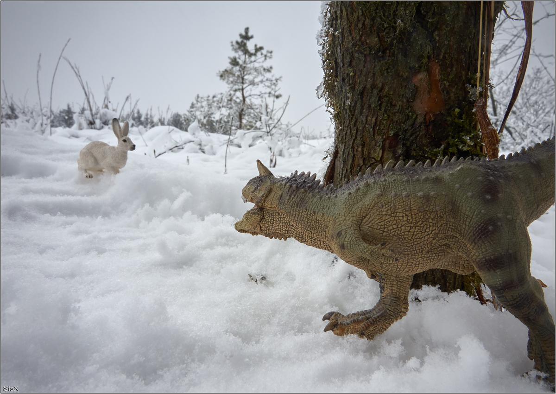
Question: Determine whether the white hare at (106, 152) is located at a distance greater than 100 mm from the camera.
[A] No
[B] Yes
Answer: B

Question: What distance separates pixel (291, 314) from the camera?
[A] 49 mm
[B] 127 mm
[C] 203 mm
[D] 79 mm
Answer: B

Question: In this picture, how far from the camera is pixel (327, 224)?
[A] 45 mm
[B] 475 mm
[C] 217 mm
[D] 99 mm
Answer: D

